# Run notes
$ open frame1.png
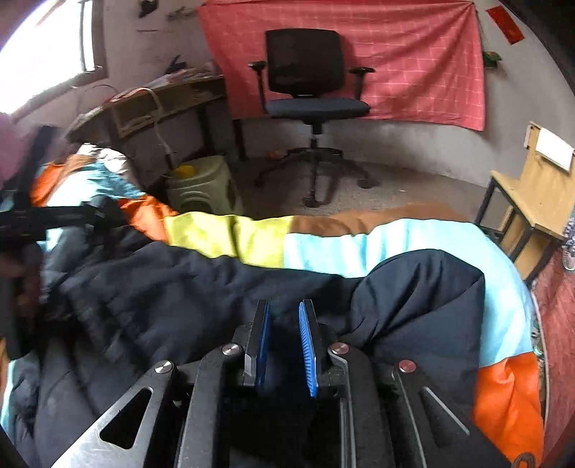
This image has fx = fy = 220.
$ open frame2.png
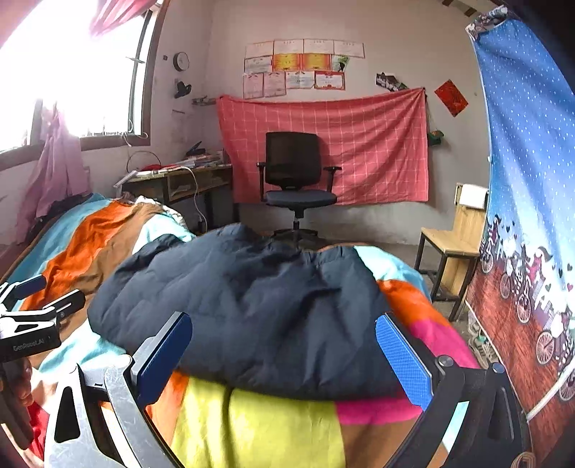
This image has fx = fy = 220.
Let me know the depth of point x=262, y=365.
Roughly 22.4 cm.

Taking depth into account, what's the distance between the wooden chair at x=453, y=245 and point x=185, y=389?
Roughly 115.9 cm.

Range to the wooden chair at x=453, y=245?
Roughly 84.6 cm.

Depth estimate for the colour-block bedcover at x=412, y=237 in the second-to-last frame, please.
Roughly 20.9 cm.

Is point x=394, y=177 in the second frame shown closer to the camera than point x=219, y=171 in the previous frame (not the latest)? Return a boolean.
False

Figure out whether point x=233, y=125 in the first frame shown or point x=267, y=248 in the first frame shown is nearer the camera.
Point x=267, y=248 in the first frame shown.

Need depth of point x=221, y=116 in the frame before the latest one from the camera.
Roughly 141.3 cm.

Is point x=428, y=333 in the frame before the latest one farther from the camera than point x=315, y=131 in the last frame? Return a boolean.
False

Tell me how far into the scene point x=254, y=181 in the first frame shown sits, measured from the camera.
Roughly 128.8 cm.

